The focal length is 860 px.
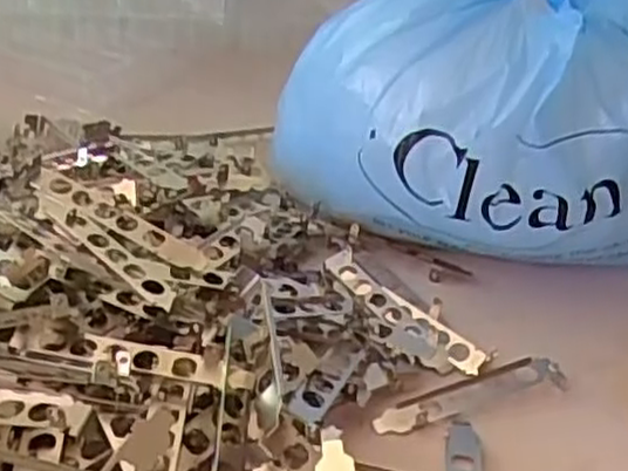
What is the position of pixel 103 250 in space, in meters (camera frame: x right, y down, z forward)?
(-0.119, 0.008, 0.491)

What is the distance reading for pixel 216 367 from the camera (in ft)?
1.44

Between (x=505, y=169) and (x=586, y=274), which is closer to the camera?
(x=505, y=169)

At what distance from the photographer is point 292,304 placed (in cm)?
51.7

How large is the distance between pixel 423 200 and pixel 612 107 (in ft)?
0.41

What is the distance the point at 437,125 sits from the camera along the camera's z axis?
0.53 metres

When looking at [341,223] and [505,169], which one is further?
[341,223]

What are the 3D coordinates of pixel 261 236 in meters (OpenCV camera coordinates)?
(-0.033, 0.000, 0.552)

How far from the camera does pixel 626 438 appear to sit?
487mm

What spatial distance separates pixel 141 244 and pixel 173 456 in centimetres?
15.1

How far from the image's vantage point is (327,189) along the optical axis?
0.62 meters

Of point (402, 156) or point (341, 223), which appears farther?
point (341, 223)

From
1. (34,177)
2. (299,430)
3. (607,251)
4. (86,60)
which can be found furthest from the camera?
(86,60)

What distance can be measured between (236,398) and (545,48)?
0.26m

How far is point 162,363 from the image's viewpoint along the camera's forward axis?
0.44 metres

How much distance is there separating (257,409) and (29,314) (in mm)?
123

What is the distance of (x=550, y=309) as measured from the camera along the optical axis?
1.931 feet

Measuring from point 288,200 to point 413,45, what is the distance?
15.6cm

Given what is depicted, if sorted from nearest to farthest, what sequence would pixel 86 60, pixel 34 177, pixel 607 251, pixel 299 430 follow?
pixel 299 430
pixel 34 177
pixel 607 251
pixel 86 60

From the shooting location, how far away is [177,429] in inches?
15.96

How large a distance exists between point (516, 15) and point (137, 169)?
0.27 meters

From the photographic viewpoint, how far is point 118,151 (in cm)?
58.7

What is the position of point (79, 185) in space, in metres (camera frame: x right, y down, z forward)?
(-0.143, -0.030, 0.527)
